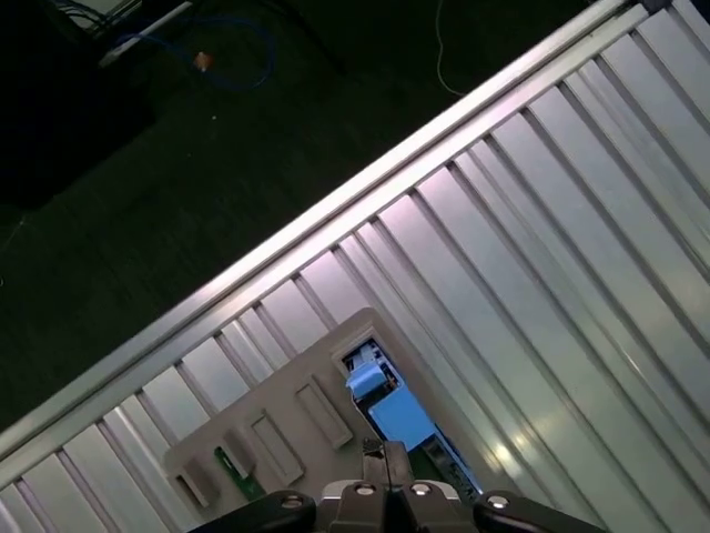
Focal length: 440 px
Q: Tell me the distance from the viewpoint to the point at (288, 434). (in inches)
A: About 13.6 inches.
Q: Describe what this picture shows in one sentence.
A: A dark gripper reaches over a grey-brown tray holding a blue part and a green piece, on a ribbed metal surface beside a dark floor.
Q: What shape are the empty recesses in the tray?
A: The empty recesses are long, narrow rectangles.
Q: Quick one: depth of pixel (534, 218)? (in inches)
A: About 14.4 inches.
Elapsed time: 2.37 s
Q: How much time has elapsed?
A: The elapsed time is 2.37 s.
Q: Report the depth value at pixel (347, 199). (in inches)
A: About 14.3 inches.
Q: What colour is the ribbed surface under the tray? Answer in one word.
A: Silver
